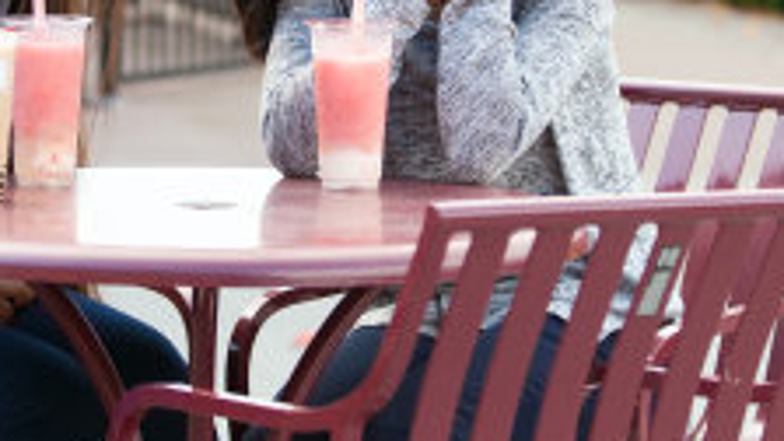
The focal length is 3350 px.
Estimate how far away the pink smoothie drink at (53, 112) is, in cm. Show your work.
Edges: (47, 16), (47, 188)
Physical span ~ 21.2 cm
Span in the image = 188 - 16 = 172 px
Distance = focal length * physical span / span in the image = 3350 * 21.2 / 172 = 412.9 cm
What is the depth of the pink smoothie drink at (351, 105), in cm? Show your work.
Edges: (351, 20), (351, 190)
Physical span ~ 20.8 cm
Span in the image = 190 - 20 = 170 px
Distance = focal length * physical span / span in the image = 3350 * 20.8 / 170 = 409.9 cm
